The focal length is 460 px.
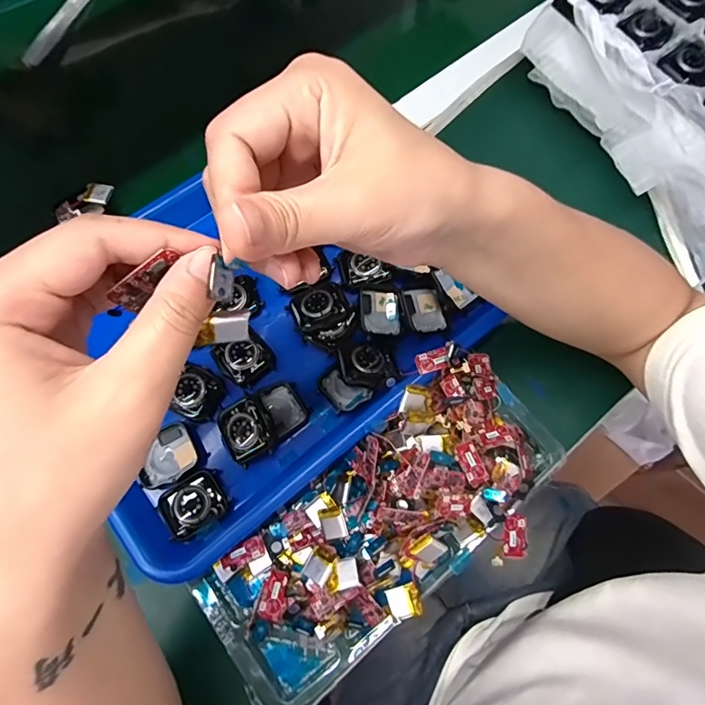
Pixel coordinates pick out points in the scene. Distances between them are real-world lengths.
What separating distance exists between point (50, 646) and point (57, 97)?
1020mm

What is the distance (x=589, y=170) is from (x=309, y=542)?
15.20 inches

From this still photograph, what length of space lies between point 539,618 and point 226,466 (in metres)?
0.238

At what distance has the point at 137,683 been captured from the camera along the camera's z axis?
20.6 centimetres

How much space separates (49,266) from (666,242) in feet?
1.458

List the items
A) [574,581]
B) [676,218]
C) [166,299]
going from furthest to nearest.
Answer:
[574,581], [676,218], [166,299]

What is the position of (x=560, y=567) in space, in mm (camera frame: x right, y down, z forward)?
(197, 203, 435)

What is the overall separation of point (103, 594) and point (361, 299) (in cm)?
24.4

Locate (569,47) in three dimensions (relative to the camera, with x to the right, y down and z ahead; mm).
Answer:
(185, -260, 392)

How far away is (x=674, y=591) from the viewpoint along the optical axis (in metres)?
0.254

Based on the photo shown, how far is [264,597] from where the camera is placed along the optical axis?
0.979 feet

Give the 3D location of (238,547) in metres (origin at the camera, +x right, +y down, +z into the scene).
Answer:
(-0.076, 0.131, 0.309)

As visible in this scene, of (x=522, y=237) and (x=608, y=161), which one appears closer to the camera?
(x=522, y=237)

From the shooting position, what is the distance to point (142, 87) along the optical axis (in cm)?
91.9

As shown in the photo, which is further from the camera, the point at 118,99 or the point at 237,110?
the point at 118,99

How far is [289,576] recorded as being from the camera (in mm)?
302

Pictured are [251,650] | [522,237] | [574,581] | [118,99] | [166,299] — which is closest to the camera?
[166,299]

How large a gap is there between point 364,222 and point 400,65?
873mm

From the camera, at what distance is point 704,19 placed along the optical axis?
1.247 feet

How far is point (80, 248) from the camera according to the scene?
0.132 meters

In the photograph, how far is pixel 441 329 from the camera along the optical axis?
35.1 centimetres

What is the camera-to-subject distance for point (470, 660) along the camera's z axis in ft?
1.293

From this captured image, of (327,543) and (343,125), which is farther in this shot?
(327,543)
